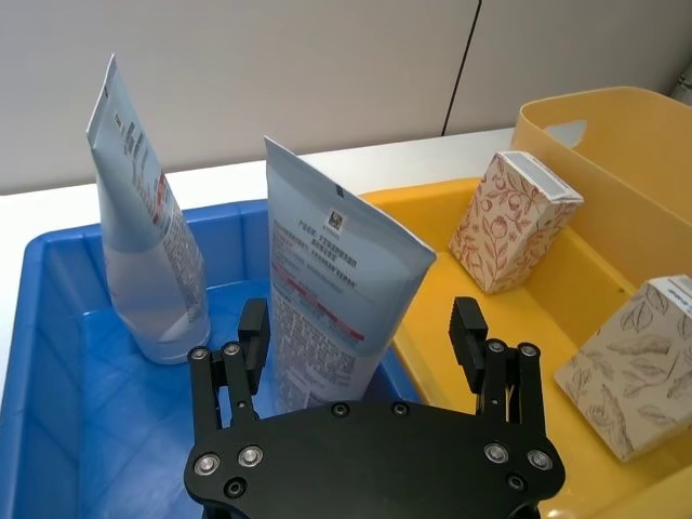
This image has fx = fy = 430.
Check whether the surface at (663, 196) lies at a greater depth than the surface at (101, 24).
Yes.

Please tell me the depth of the surface at (134, 478) as seen from the camera. (Unit: mm)
226 millimeters.

What's the distance from my viewpoint to the surface at (243, 351) in mm?
157 millimeters.

